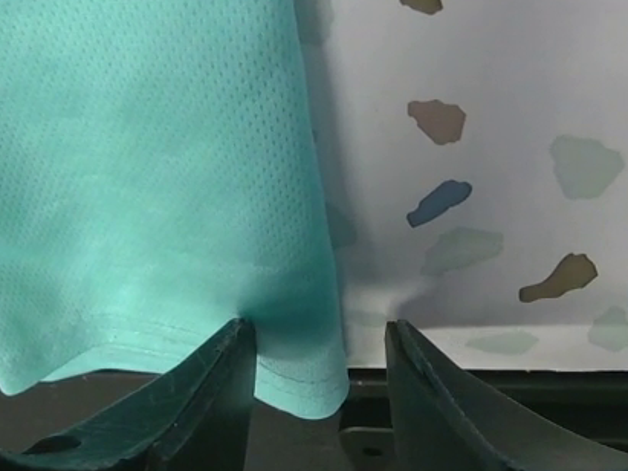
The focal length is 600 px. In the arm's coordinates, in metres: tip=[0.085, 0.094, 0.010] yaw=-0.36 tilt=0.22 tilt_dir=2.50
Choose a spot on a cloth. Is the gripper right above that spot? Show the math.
Cloth: at (72, 170)
Where the gripper would land: (318, 327)
Offset right in the picture ≈ -0.052 m
Offset up in the picture ≈ 0.040 m
Picture right, in the arm's axes = (cos(yaw), sin(yaw)) = (cos(-0.36), sin(-0.36)) = (0.936, -0.352)
Picture up, in the arm's axes = (-sin(yaw), cos(yaw)) = (0.352, 0.936)
Move = offset right × picture right + offset up × picture up = -0.052 × (0.936, -0.352) + 0.040 × (0.352, 0.936) = (-0.035, 0.056) m
New position = tip + move = (0.085, 0.094) + (-0.035, 0.056) = (0.050, 0.150) m
Length of the move = √((-0.035)² + 0.056²) = 0.066 m
Lined up (within 0.02 m)? 0.066 ≥ 0.02, so no
